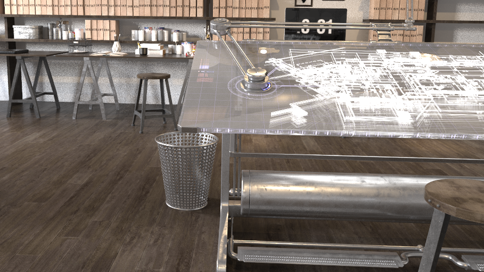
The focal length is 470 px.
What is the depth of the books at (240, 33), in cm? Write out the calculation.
Edge pixels: (240, 27), (239, 41)
Real size: about 15.6 cm
Size in the image = sqrt((240 - 239)^2 + (41 - 27)^2) = 14 px
Distance = focal length * real size / size in the image = 470 * 15.6 / 14 = 523.7 cm
